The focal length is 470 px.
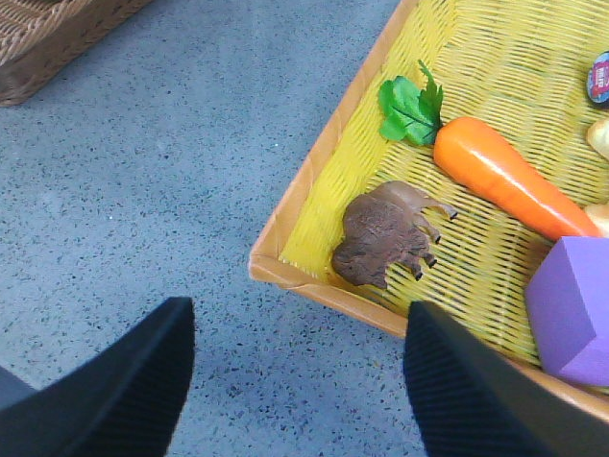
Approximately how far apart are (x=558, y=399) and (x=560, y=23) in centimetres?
45.8

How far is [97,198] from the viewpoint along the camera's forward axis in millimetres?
331

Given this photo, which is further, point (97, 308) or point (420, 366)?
point (97, 308)

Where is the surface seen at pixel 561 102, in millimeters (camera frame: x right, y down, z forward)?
(220, -108, 408)

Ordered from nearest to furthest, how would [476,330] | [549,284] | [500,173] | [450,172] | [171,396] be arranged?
1. [171,396]
2. [549,284]
3. [476,330]
4. [500,173]
5. [450,172]

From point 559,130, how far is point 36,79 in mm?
422

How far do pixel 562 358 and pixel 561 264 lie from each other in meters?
0.047

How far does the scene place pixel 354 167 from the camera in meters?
0.305

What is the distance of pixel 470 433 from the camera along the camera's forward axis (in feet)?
0.279

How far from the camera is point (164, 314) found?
105mm

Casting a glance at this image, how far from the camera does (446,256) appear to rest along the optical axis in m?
0.309

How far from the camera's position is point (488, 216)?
328mm

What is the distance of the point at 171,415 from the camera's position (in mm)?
102

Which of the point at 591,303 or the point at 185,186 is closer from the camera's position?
the point at 591,303

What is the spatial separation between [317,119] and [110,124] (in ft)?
0.530

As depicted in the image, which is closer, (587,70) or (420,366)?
(420,366)

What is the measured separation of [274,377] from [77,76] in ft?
0.945

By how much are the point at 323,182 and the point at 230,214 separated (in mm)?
94

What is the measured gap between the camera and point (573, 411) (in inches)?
2.96

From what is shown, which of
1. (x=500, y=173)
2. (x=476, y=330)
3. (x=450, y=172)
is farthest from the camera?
(x=450, y=172)

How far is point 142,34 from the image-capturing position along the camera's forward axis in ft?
1.360

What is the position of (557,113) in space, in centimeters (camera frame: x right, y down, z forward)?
(21.3, -9.7, 40.1)

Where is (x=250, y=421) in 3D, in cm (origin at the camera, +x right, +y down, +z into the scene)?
(-3.0, 10.6, 26.4)
